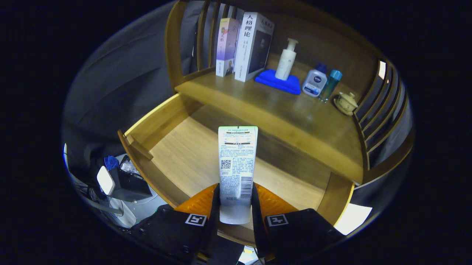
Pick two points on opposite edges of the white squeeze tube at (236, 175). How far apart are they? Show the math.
True size ~ 3.5 cm
Edges: (219, 175), (253, 175)
Size in pixels = 253 - 219 = 34 px
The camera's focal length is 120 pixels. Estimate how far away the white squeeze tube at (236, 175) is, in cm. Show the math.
Depth = focal length * true size / size in pixels = 120 * 3.5 / 34 = 12.4 cm
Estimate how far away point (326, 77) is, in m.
0.237
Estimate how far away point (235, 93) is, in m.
0.266
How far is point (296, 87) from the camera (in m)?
0.289
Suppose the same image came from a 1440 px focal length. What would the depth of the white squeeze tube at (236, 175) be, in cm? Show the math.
Depth = focal length * true size / size in pixels = 1440 * 3.5 / 34 = 148.2 cm
